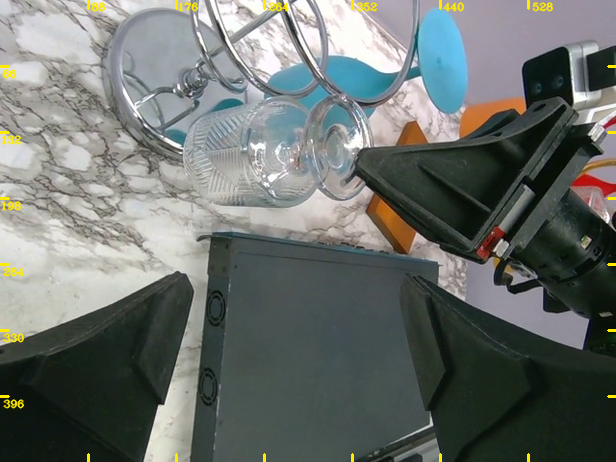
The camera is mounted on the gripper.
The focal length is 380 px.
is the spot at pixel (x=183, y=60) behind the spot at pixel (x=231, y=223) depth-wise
no
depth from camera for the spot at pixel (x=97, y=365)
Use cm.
8.7 centimetres
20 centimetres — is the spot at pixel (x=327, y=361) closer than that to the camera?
no
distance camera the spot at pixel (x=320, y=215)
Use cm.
53.5 centimetres
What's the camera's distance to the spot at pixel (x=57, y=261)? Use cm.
31.2 centimetres
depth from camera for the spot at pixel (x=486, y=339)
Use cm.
8.3 centimetres
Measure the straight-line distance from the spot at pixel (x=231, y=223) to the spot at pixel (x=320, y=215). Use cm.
14.8 centimetres
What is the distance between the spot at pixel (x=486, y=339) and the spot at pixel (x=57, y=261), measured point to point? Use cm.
33.9 centimetres
